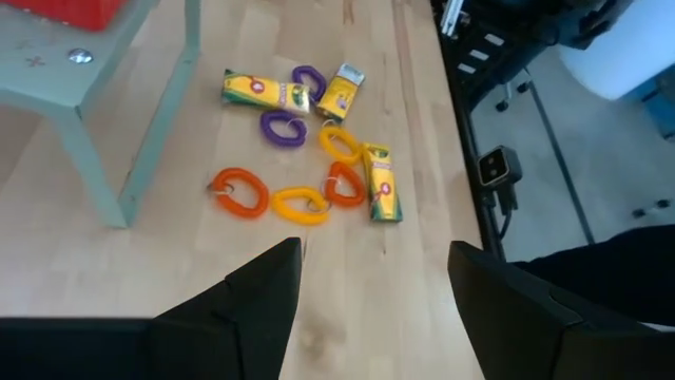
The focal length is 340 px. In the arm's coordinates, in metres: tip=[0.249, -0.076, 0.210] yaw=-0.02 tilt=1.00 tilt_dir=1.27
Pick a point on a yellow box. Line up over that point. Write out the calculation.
Yellow box: pixel (335, 101)
Going straight down, the gripper lands at: (249, 353)
Offset right in the image ≈ 0.055 m
Offset up in the image ≈ 0.279 m
Image right, in the arm's axes = (cos(yaw), sin(yaw)) = (cos(-0.02), sin(-0.02)) = (1.000, -0.020)
Image up, in the arm's axes = (-sin(yaw), cos(yaw)) = (0.020, 1.000)
Move = offset right × image right + offset up × image up = 0.055 × (1.000, -0.020) + 0.279 × (0.020, 1.000) = (0.061, 0.278) m
New position = tip + move = (0.249, -0.076) + (0.061, 0.278) = (0.310, 0.202) m
Distance to move = √(0.061² + 0.278²) = 0.285 m
Lined up already (within 0.02 m)? 0.285 ≥ 0.02, so no
